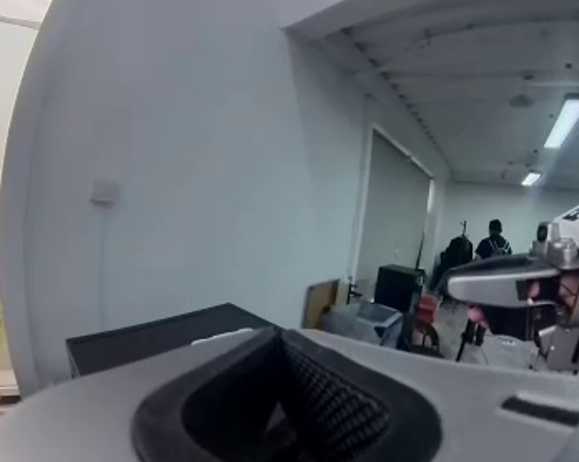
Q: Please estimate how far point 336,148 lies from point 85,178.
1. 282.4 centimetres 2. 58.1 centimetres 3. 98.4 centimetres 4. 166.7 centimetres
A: 4
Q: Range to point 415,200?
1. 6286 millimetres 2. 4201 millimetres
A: 2
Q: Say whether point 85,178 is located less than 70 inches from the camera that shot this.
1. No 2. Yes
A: 2
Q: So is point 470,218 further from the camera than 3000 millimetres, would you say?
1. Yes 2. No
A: 1
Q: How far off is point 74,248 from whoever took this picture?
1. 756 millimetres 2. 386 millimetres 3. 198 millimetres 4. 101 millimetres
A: 1
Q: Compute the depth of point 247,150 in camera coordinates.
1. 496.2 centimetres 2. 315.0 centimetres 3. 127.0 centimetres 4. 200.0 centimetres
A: 3
